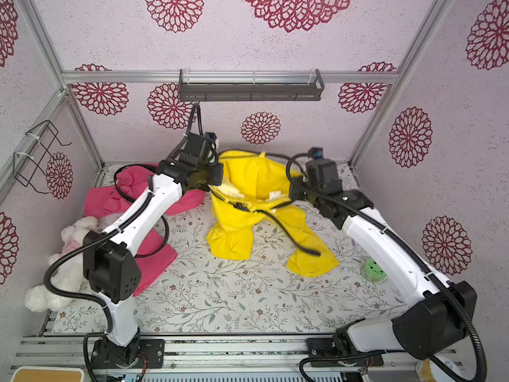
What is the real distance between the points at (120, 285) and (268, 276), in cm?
55.8
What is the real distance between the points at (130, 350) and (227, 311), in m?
0.304
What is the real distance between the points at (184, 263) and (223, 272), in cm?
13.7
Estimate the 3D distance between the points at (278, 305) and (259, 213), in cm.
30.2
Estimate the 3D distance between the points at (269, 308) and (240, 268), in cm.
15.5
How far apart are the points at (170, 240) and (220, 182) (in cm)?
35.7
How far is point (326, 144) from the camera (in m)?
1.211
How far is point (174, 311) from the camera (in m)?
0.829
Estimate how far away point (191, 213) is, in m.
1.063
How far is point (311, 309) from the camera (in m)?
0.835
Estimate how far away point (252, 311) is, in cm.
83.2
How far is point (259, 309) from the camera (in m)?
0.834
